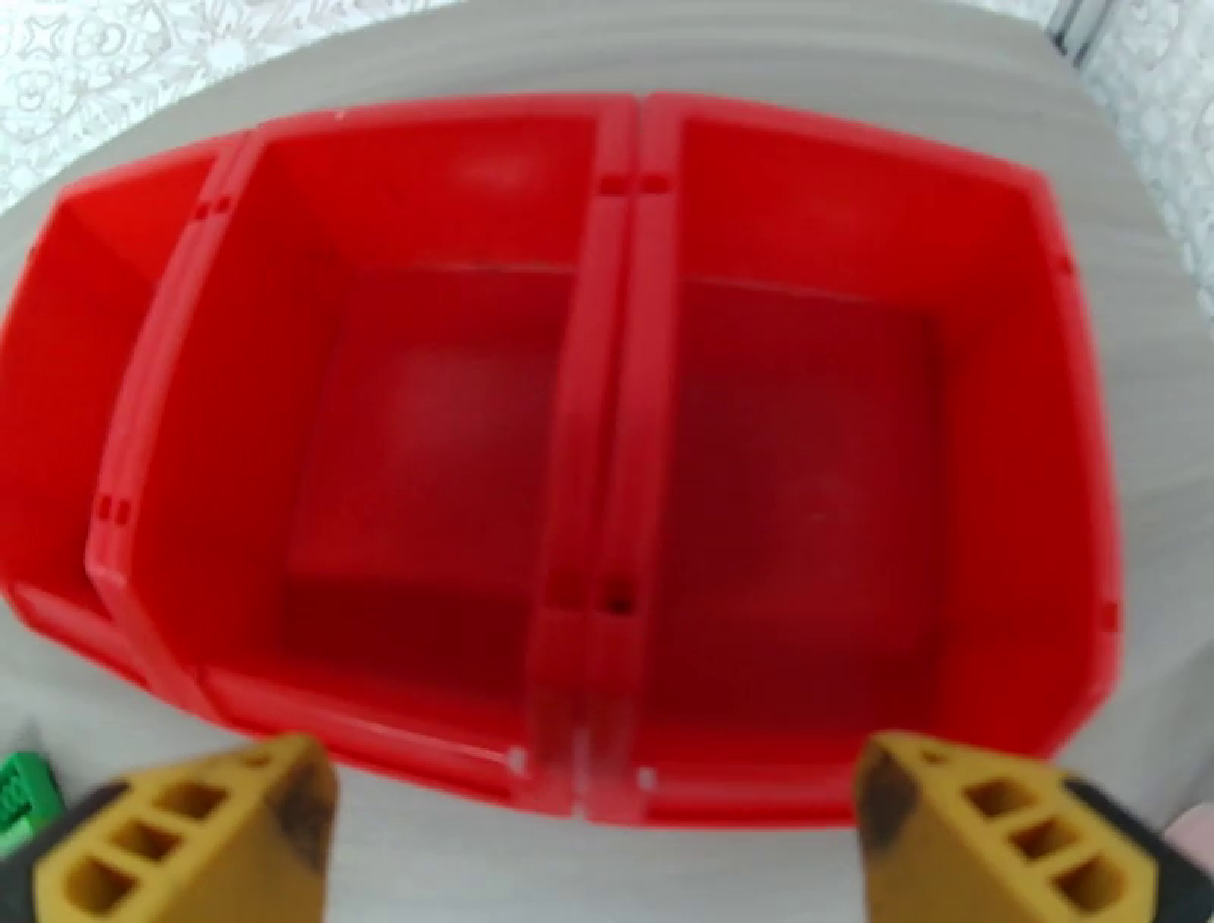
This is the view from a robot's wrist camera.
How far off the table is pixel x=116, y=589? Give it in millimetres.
approx. 76 millimetres
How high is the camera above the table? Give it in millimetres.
approx. 191 millimetres
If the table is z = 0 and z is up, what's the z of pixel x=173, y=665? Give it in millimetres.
approx. 54 millimetres
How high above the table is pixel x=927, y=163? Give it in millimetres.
approx. 76 millimetres
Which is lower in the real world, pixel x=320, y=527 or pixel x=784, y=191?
pixel x=320, y=527
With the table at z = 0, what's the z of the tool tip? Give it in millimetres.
approx. 92 millimetres
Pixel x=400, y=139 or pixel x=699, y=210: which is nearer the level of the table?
pixel x=699, y=210
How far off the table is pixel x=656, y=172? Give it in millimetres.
approx. 81 millimetres
